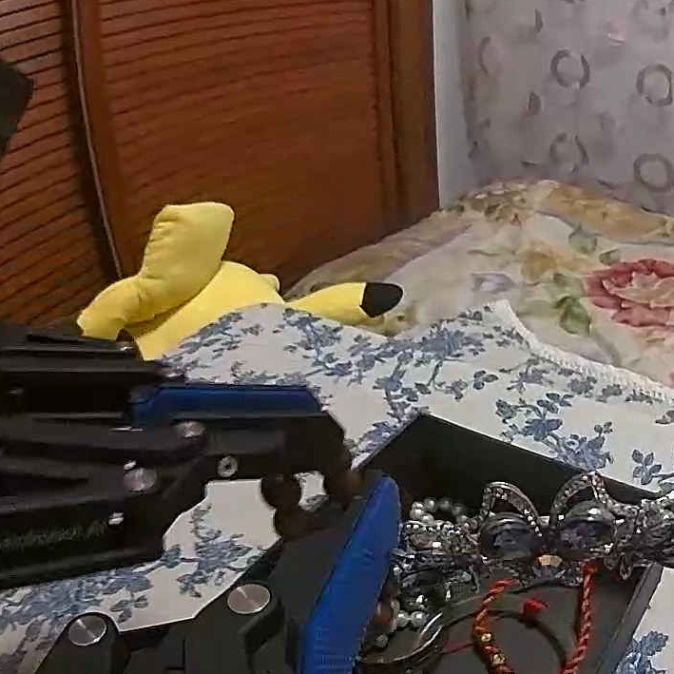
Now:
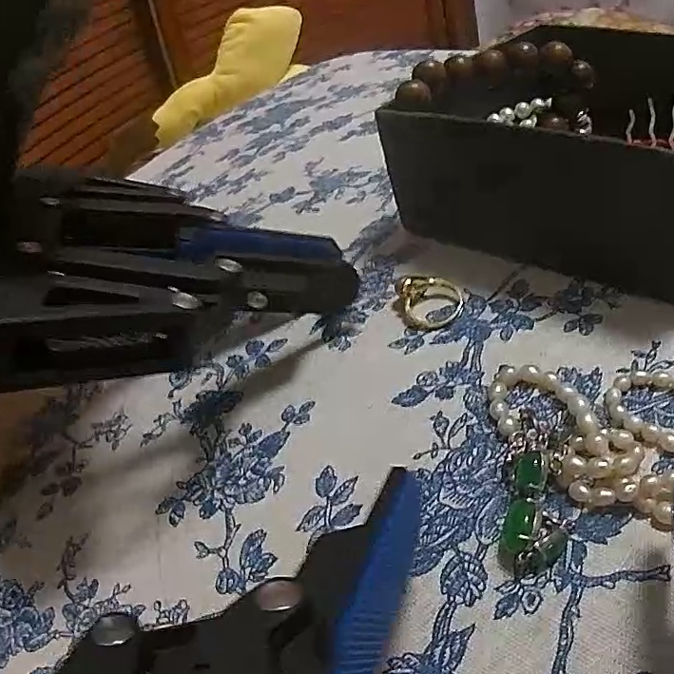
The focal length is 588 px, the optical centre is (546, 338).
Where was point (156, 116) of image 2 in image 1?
[80, 318]
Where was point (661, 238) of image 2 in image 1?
out of view
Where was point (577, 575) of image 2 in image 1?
out of view
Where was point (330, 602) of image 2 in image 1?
on the gripper
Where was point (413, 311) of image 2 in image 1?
out of view
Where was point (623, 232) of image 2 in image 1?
out of view
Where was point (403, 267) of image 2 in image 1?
out of view
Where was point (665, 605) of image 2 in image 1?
out of view
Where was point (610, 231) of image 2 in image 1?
out of view
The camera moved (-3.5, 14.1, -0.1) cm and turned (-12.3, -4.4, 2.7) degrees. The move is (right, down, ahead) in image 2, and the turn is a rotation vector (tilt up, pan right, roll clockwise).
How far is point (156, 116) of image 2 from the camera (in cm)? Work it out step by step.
Match in image 1: (80, 318)
Lens distortion: too large to triangulate
Depth by eye ≈ 51.4 cm
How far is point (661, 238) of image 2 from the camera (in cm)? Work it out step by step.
Match in image 1: out of view, so can't triangulate
Depth by eye ≈ 17.7 cm
